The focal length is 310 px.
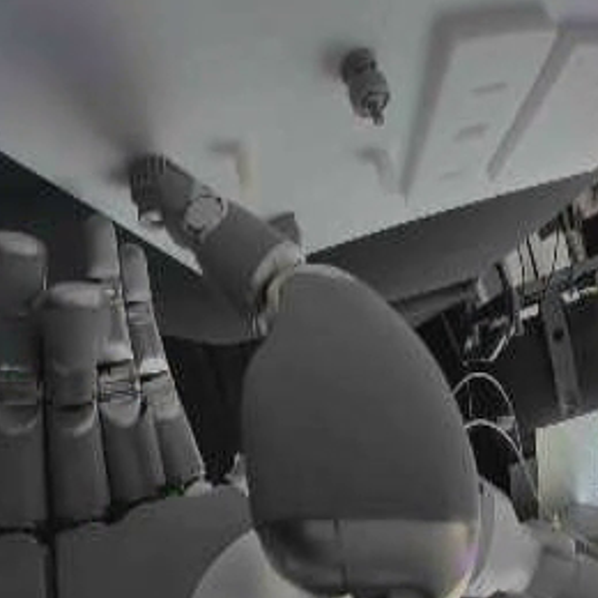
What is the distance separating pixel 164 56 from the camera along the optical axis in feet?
0.252

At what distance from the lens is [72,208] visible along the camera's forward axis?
127mm

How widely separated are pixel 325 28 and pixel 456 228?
276 mm

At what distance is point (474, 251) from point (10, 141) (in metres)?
0.506

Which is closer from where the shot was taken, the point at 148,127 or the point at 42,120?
the point at 42,120

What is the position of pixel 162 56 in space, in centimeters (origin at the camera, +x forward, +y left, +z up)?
(7.7, 3.8, 6.0)

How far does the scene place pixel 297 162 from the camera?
5.82 inches

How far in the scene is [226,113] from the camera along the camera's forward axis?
0.107m

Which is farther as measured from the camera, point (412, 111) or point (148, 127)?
point (412, 111)

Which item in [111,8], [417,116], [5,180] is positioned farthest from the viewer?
[417,116]

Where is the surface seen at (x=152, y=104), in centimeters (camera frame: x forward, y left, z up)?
(9.1, 4.8, 5.5)

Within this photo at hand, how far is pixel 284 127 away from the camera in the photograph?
4.87 inches

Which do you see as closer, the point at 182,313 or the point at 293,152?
the point at 293,152

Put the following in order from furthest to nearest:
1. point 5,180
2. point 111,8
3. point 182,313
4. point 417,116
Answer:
point 182,313, point 417,116, point 5,180, point 111,8

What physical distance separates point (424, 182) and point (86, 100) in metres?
0.185

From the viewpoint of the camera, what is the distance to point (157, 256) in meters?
0.210

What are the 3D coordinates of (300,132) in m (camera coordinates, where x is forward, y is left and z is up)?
(0.128, -0.003, 0.057)

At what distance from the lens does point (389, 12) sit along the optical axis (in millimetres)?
85

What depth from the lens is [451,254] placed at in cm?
41.0

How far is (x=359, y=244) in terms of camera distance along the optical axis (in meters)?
0.296

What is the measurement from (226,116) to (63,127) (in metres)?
0.061

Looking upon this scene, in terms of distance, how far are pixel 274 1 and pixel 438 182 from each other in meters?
0.155
